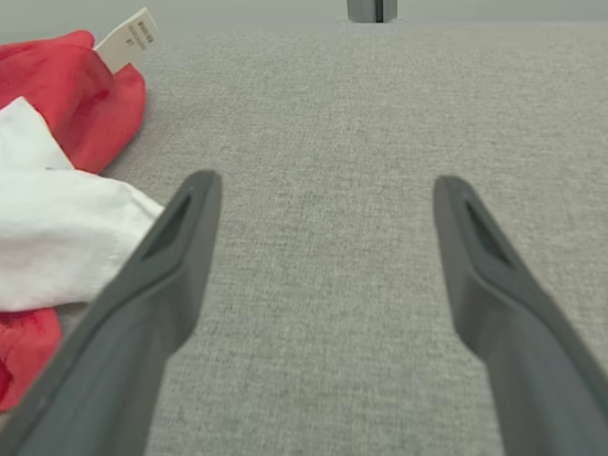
Which one is farther, camera-wise: the spot at [320, 448] or the spot at [575, 446]? Answer: The spot at [320, 448]
Which one is farther, camera-wise: the spot at [264, 320] or the spot at [471, 437]? Answer: The spot at [264, 320]
Which one is farther, camera-wise: the spot at [30, 424] or the spot at [477, 438]? Answer: The spot at [477, 438]
How long would a straight line from the spot at [477, 438] to the spot at [264, 320] be (cm)? Answer: Around 7.4 centimetres
Judging from the image, how far is the spot at [320, 448] from the spot at [30, 424] (cm)? Answer: Around 10.4 centimetres
